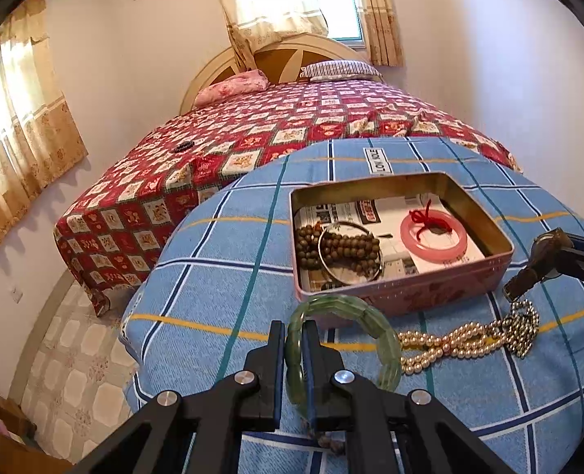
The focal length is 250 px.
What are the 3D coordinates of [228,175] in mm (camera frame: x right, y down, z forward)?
(-140, -138, 531)

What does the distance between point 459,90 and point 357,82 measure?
100.4 cm

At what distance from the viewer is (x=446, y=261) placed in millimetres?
217

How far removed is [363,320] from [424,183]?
0.234 metres

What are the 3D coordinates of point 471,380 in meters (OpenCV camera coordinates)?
(0.134, 0.101, 0.127)

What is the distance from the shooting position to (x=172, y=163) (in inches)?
25.48

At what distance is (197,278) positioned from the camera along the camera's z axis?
0.244 meters

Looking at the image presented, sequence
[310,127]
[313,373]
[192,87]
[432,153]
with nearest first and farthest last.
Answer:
[313,373]
[432,153]
[310,127]
[192,87]

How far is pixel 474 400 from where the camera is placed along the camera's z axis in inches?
4.46

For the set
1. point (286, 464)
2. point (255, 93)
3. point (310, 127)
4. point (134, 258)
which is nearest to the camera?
point (286, 464)

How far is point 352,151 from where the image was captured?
424 mm

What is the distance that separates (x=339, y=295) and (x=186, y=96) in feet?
8.746

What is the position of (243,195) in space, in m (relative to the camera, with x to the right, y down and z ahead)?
(-0.071, -0.062, 0.361)

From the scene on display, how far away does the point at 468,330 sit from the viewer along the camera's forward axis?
15.4cm

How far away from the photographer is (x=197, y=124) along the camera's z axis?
1.112 meters

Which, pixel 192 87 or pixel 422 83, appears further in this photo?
pixel 192 87

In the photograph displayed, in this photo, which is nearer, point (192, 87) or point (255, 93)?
point (255, 93)

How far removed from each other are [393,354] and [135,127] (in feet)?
9.393

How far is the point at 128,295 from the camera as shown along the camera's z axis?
1108 millimetres

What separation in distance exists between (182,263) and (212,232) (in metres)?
0.059

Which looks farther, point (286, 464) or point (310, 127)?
point (310, 127)

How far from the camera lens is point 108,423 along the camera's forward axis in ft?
1.913

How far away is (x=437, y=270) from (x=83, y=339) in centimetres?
153.8
